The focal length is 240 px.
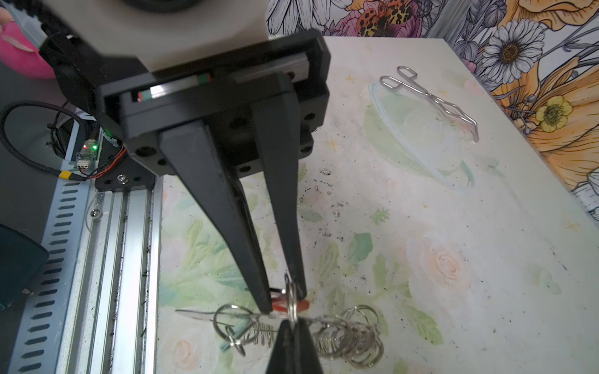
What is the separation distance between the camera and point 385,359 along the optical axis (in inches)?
10.63

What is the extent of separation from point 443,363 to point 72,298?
16.89 inches

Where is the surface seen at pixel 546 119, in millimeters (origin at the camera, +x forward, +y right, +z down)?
(522, 518, -133)

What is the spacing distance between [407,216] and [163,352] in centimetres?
35.9

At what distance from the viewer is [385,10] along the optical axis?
63.8 centimetres

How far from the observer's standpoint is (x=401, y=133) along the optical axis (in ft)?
1.53

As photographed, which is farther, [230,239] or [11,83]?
[11,83]

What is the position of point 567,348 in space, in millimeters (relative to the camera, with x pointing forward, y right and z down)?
(314, 352, 198)

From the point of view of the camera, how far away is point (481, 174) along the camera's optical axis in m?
0.44

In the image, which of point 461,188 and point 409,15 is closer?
point 461,188

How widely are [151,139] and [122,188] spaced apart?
28.3 cm

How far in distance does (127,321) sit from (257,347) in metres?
0.14

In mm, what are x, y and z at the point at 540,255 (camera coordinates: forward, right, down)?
(379, 376, 100)

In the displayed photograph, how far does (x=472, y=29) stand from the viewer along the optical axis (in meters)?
0.65

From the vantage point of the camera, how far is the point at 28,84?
0.38 metres

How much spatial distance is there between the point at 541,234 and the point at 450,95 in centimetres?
31.2

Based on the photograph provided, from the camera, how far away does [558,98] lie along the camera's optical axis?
501 millimetres

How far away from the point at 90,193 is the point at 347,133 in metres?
0.40

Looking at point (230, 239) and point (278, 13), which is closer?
point (230, 239)

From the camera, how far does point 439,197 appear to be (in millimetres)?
402

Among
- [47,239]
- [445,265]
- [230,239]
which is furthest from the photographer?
[445,265]

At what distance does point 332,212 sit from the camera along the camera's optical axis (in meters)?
0.35

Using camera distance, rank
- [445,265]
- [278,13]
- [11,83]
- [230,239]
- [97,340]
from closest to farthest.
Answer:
1. [230,239]
2. [97,340]
3. [445,265]
4. [11,83]
5. [278,13]
